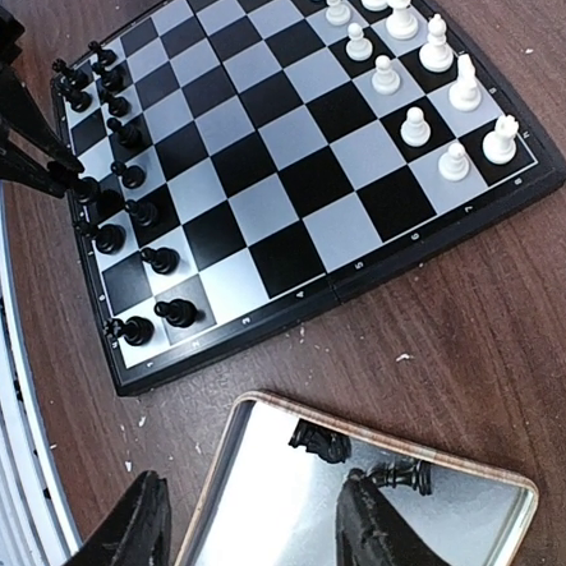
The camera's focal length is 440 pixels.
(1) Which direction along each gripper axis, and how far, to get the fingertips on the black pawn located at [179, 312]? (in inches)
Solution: left: 1.5, down: 1.3 and forward: 5.4
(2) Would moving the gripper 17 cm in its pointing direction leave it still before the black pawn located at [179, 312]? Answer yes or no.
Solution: No
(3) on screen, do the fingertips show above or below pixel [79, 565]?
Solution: Above
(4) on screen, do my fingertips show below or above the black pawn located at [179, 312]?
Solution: Below
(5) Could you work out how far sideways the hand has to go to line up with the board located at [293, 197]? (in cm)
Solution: right: 2.4
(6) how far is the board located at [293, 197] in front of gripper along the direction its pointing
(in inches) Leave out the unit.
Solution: 6.4
